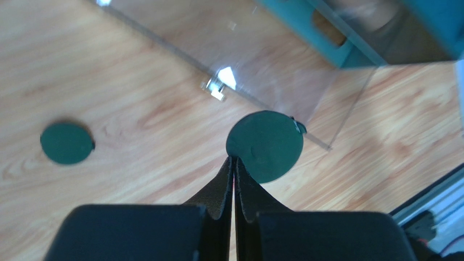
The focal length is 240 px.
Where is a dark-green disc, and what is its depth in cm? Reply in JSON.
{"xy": [265, 139], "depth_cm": 14.1}
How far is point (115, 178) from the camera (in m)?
0.299
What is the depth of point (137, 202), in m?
0.313
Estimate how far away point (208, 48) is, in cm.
30.3
